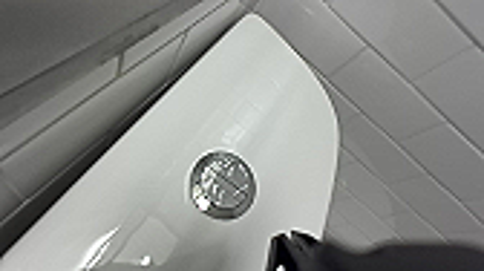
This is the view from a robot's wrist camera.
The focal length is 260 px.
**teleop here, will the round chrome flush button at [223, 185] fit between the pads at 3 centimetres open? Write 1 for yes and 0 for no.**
0

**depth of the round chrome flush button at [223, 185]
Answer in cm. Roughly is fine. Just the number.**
22

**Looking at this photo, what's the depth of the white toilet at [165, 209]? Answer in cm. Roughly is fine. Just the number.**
19

